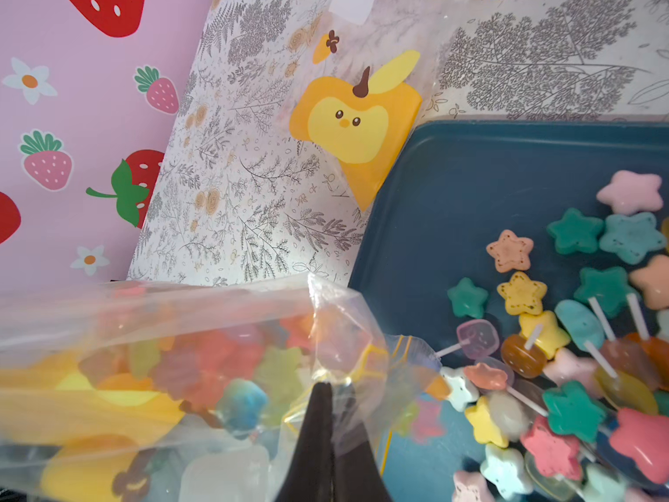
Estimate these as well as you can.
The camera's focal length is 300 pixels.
> Given the ziploc bag at (366, 72) and the blue tray, return the one closer to the camera.
blue tray
> How much is the width of the green star at (469, 297) in cm? Leave out the unit.
2.3
> How far do you reckon the blue tray at (480, 178) is from the ziploc bag at (366, 72) in cm? Leave out the unit.
13.0
> Depth reading at the green star at (469, 297) in cm? Leave out the unit.
18.9
